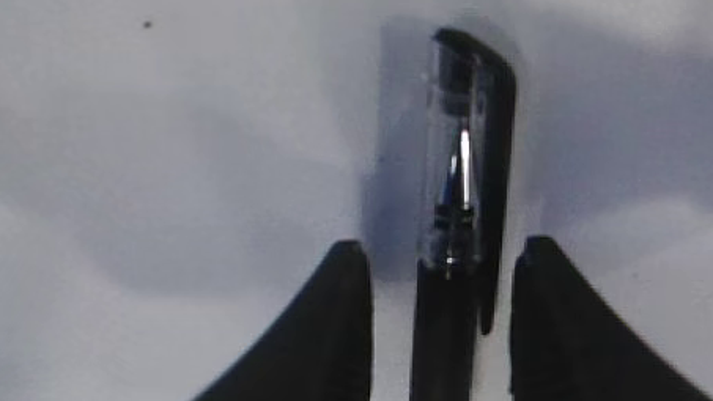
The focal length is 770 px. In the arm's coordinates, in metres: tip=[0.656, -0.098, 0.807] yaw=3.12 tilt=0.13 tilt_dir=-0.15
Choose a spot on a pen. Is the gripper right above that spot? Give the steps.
Pen: at (472, 85)
Spot straight below the gripper: (435, 261)
Offset right in the picture ≈ 0.005 m
Offset up in the picture ≈ 0.029 m
Picture right, in the arm's axes = (cos(yaw), sin(yaw)) = (cos(3.12), sin(3.12)) = (-1.000, 0.022)
Picture up, in the arm's axes = (-sin(yaw), cos(yaw)) = (-0.022, -1.000)
Move = offset right × picture right + offset up × picture up = 0.005 × (-1.000, 0.022) + 0.029 × (-0.022, -1.000) = (-0.006, -0.029) m
Goal = tip + move = (0.656, -0.098) + (-0.006, -0.029) = (0.650, -0.127) m
Distance to move = √((-0.006)² + (-0.029)²) = 0.030 m
Lined up (within 0.02 m)? 0.030 ≥ 0.02, so no
